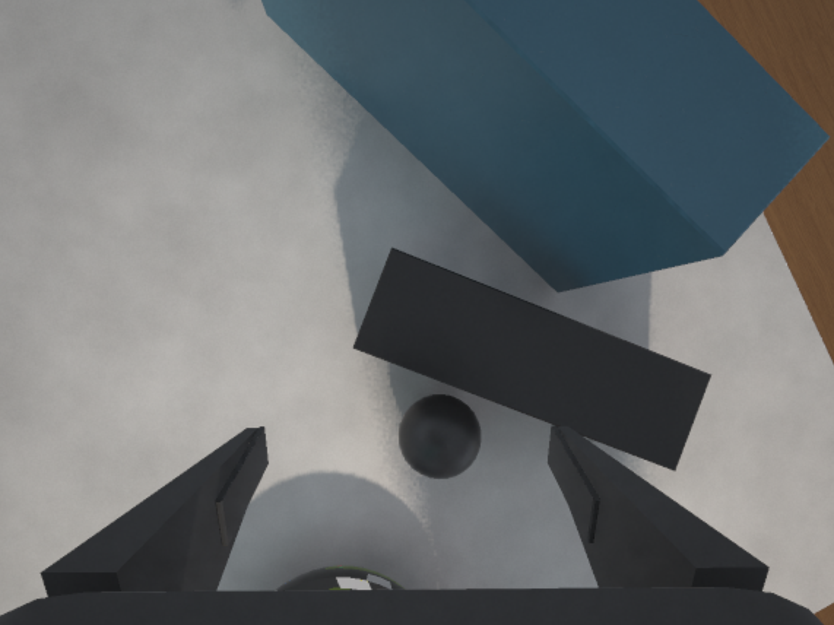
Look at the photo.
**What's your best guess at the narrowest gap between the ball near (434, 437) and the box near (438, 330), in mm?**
6 mm.

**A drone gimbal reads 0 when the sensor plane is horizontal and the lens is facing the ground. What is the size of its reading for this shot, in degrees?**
5°.

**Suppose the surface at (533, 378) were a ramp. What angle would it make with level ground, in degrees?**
0°.

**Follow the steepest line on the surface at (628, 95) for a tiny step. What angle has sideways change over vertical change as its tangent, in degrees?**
90°.

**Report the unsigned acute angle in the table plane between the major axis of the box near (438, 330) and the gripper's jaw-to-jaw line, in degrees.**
21°.

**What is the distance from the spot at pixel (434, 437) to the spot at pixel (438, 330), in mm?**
48 mm.

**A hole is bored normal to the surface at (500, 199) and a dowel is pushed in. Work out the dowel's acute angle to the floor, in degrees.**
0°.

